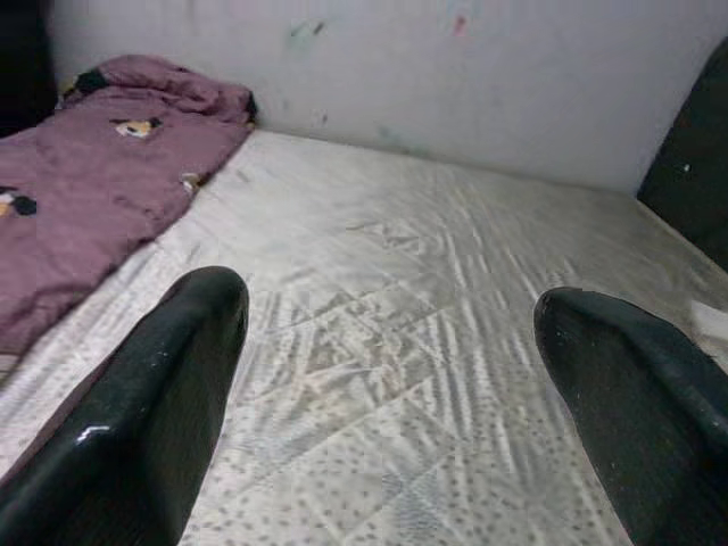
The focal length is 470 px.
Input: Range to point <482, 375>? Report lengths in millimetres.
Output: 658
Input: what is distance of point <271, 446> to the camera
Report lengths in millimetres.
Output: 505
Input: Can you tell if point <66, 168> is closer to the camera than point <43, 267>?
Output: Nope.
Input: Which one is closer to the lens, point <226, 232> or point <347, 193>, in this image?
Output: point <226, 232>
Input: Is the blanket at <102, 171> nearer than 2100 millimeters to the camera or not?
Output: Yep.
